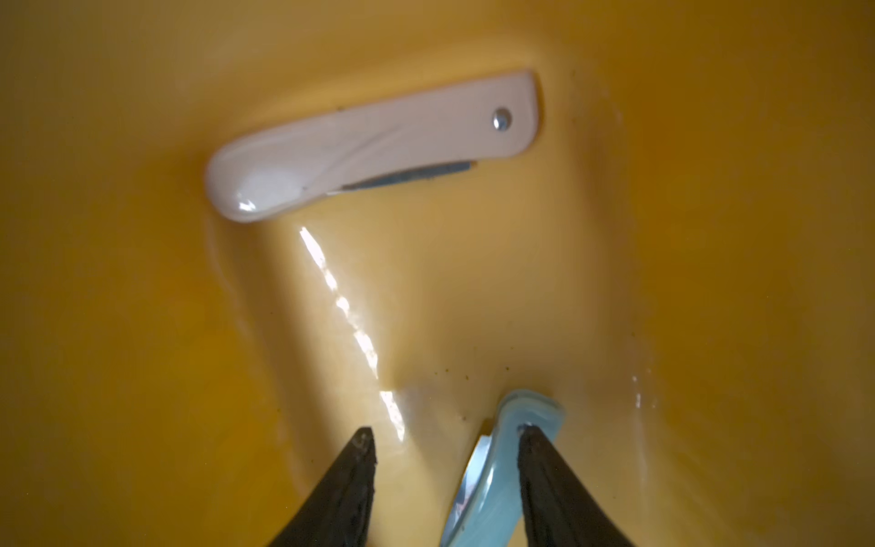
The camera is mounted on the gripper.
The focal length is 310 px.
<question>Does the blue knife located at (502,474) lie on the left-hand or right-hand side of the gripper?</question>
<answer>Right</answer>
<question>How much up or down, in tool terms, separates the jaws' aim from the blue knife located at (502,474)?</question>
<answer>Down by 2.5 cm</answer>
